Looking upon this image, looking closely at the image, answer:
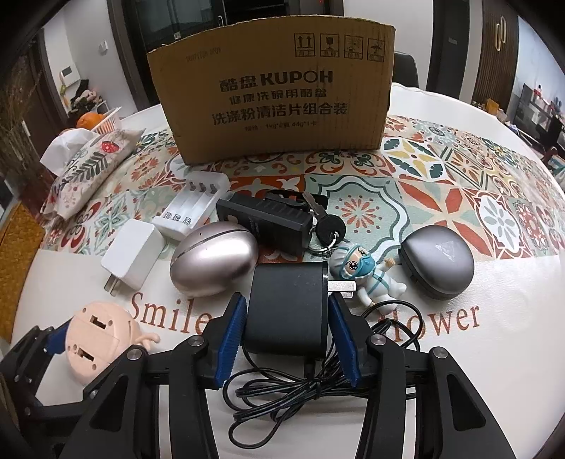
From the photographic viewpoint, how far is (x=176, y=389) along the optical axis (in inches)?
1.93

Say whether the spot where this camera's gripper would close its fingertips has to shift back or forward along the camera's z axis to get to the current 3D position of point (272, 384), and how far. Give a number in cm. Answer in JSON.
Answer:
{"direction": "back", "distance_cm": 2.4}

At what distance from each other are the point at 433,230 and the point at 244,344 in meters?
0.139

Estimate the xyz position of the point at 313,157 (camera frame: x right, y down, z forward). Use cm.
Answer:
(2.9, -9.2, 22.0)

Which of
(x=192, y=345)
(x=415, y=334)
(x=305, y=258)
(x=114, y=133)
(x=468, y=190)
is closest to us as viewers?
(x=192, y=345)

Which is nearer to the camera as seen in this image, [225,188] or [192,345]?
[192,345]

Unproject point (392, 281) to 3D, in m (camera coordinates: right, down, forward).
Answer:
(0.065, 0.023, 0.120)

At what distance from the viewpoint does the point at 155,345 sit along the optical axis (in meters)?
0.120

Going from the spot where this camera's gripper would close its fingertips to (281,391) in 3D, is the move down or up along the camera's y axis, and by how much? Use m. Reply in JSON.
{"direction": "down", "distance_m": 0.038}

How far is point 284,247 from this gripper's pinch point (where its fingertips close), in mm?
38

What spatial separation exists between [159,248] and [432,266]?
203mm

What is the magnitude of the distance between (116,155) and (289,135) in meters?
0.298

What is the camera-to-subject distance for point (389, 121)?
0.904 feet

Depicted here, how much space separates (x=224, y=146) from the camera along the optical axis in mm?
213

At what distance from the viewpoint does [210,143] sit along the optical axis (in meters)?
0.207

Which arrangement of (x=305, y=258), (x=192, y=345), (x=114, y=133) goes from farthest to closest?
1. (x=114, y=133)
2. (x=305, y=258)
3. (x=192, y=345)

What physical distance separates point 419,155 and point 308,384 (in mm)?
271

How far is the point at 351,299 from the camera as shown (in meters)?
0.129

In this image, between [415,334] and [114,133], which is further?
[114,133]

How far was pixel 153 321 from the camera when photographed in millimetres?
131

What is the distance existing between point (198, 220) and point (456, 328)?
0.699ft

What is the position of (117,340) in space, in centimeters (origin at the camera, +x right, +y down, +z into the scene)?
(-10.1, 5.8, 9.2)

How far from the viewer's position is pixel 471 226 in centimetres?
15.2

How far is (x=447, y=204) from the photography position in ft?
0.556

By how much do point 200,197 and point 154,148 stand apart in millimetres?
212

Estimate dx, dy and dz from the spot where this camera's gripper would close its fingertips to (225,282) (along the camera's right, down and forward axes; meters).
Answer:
(-0.037, -0.013, -0.004)

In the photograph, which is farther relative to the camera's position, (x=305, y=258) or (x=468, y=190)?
(x=468, y=190)
